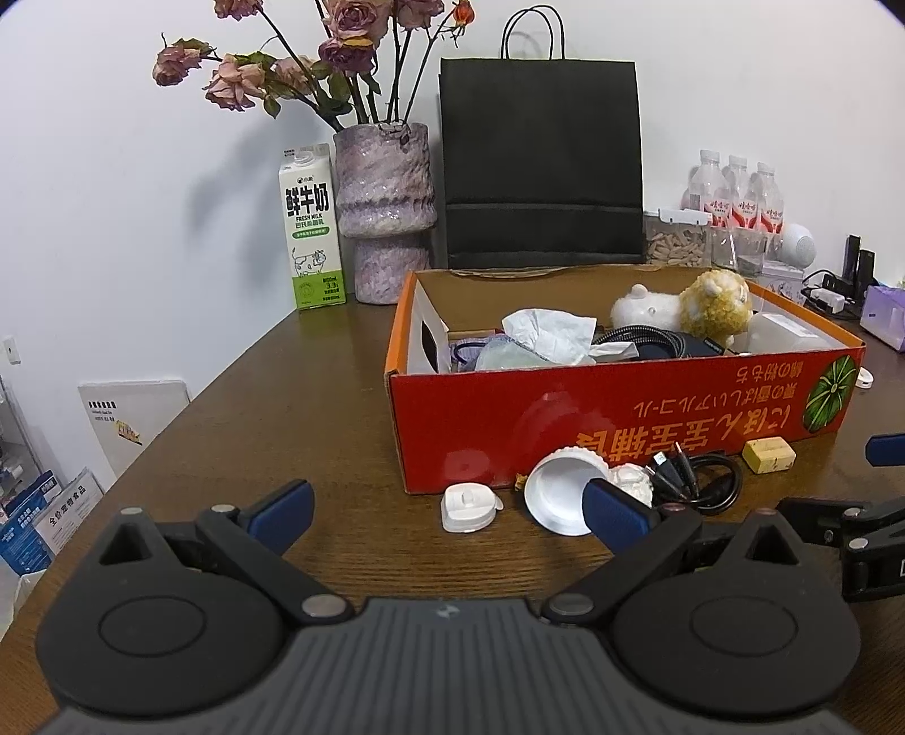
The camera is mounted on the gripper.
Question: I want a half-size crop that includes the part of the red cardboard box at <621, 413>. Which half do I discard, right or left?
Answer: Left.

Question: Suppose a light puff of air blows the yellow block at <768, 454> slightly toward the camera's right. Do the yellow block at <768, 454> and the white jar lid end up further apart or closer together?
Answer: Further apart.

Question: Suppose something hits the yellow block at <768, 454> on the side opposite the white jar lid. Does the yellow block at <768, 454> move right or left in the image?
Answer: Left.

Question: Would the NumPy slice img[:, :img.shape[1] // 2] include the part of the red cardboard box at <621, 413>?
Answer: No.

